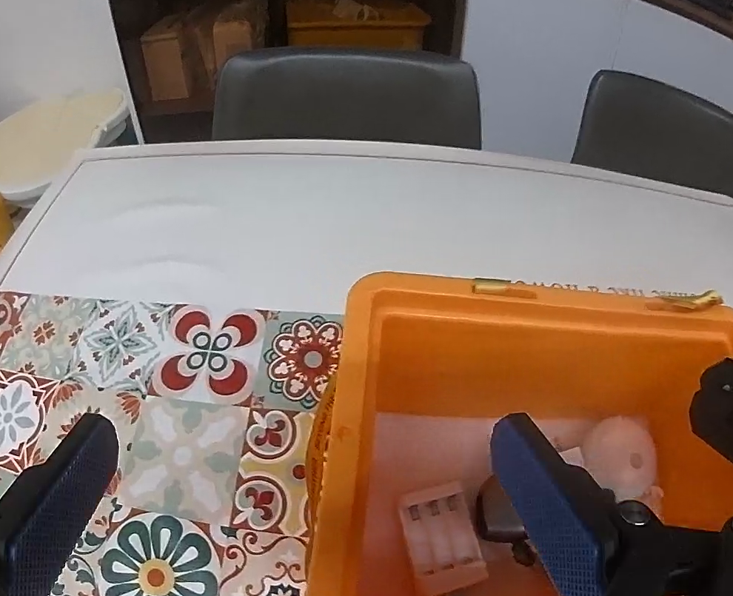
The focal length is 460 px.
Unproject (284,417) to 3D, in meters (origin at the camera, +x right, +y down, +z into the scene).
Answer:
(-0.063, 0.095, 0.348)

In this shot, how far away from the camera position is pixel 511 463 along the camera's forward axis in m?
0.105

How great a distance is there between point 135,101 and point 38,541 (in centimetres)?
128.4

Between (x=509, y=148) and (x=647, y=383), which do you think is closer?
(x=647, y=383)

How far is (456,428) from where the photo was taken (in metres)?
0.337

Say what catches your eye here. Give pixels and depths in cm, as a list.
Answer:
- pale battery charger [442,548]: 26.8 cm
- pink round toy [620,452]: 29.2 cm
- open orange box [531,297]: 25.1 cm

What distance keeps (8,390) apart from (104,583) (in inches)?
8.45

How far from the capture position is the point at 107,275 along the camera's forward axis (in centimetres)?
43.0

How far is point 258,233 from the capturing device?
0.480 metres

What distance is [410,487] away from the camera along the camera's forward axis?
0.306 m

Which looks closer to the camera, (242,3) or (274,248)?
(274,248)

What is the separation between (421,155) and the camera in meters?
0.591

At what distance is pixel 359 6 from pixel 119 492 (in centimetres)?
121.1

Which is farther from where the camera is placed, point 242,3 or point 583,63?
point 242,3

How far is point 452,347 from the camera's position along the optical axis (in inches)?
10.71

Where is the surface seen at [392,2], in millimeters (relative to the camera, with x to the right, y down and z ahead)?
(99, -833, 1097)

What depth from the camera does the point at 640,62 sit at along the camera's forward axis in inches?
34.28

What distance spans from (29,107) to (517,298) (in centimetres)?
179.3
